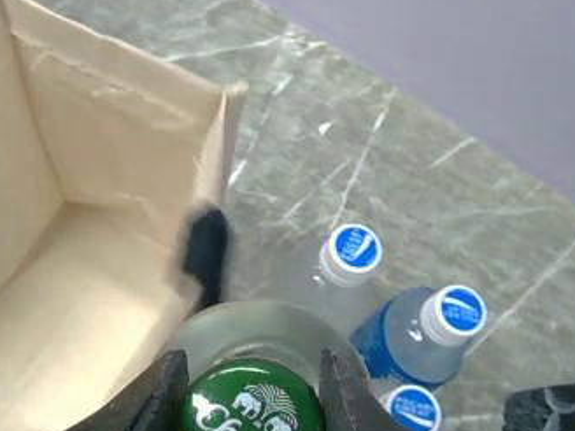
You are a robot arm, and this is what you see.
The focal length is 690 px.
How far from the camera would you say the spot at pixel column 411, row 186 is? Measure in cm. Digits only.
65.8
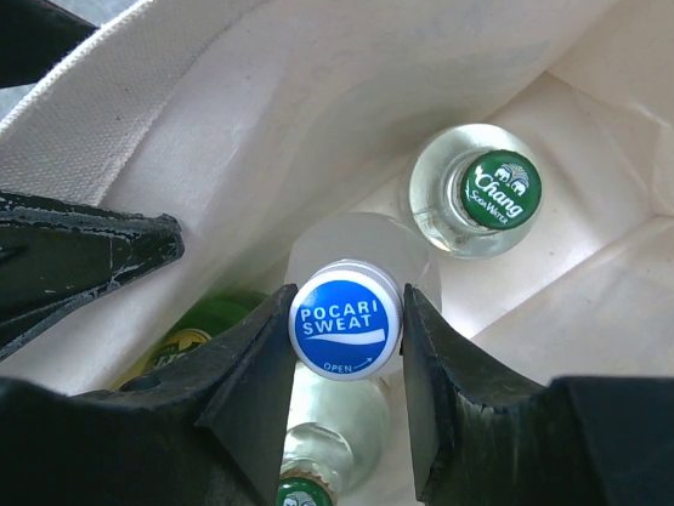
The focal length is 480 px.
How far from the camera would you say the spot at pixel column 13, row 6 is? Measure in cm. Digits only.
14.8
